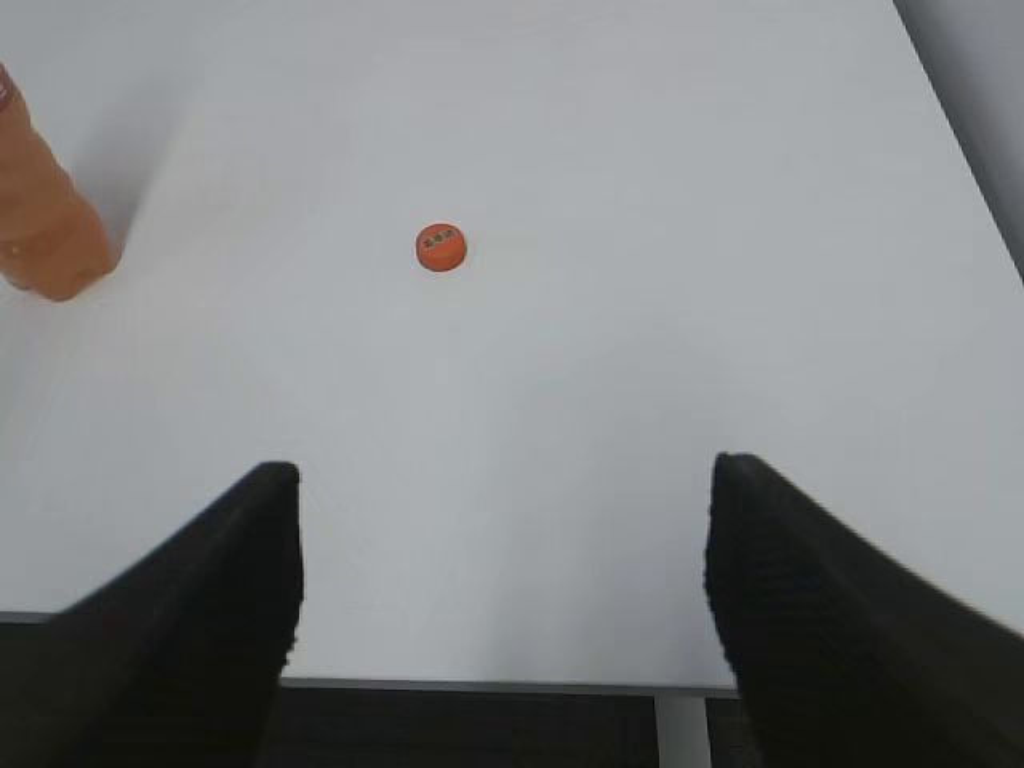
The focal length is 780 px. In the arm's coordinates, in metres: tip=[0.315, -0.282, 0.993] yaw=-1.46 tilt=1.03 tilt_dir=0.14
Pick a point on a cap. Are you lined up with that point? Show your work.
Cap: pixel (440, 247)
Where the gripper would land if it went straight down: (526, 751)
Error right in the picture ≈ -0.042 m
Error up in the picture ≈ 0.262 m
Picture right, in the arm's axes = (cos(yaw), sin(yaw)) = (cos(-1.46), sin(-1.46)) = (0.111, -0.994)
Picture up, in the arm's axes = (-sin(yaw), cos(yaw)) = (0.994, 0.111)
Move = error right * picture right + error up * picture up = -0.042 * (0.111, -0.994) + 0.262 * (0.994, 0.111) = (0.256, 0.071) m
New position = tip + move = (0.315, -0.282) + (0.256, 0.071) = (0.571, -0.211) m
Length of the move = sqrt(0.256^2 + 0.071^2) = 0.266 m
Lined up (within 0.02 m)? 0.266 >= 0.02, so no
